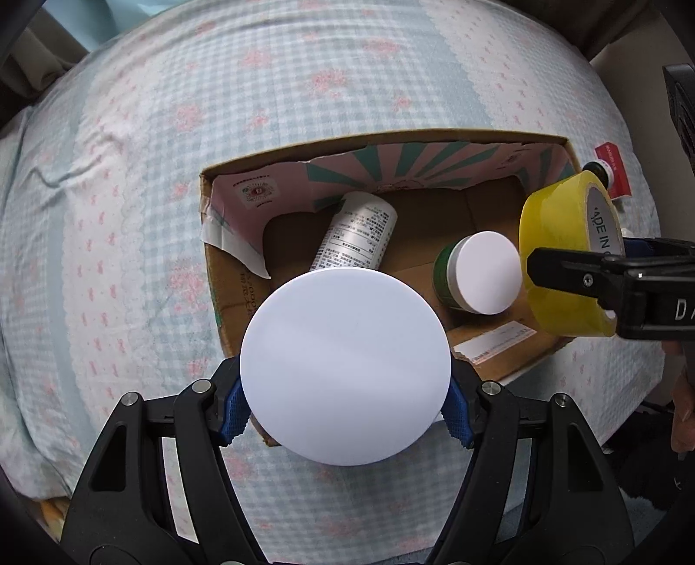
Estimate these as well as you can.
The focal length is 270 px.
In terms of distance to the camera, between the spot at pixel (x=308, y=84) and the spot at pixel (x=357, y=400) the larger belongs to the spot at pixel (x=308, y=84).
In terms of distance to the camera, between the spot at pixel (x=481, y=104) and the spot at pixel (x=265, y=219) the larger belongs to the spot at pixel (x=481, y=104).
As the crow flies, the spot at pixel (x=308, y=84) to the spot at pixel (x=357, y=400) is 321 millimetres.
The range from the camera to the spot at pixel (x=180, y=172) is 234 millimetres.
